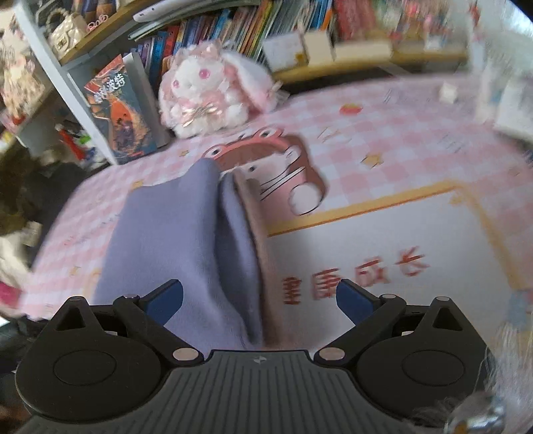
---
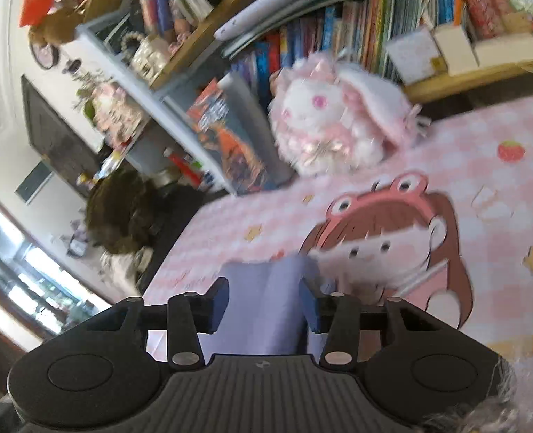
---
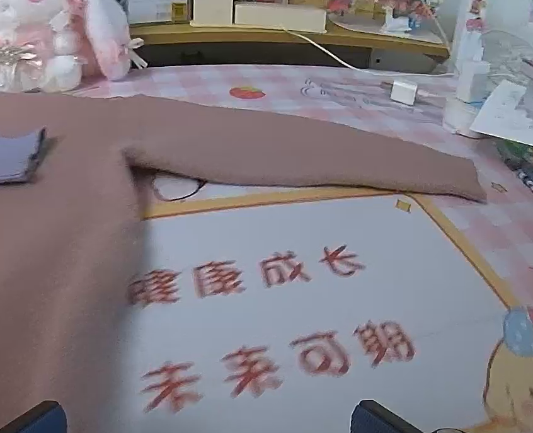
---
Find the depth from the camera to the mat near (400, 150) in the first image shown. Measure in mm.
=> 256
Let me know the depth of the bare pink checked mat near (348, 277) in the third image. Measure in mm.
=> 262
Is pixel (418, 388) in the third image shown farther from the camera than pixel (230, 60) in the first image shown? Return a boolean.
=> False
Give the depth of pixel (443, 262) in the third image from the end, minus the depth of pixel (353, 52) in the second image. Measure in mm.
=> -187
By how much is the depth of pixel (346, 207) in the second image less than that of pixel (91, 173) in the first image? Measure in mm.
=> 319
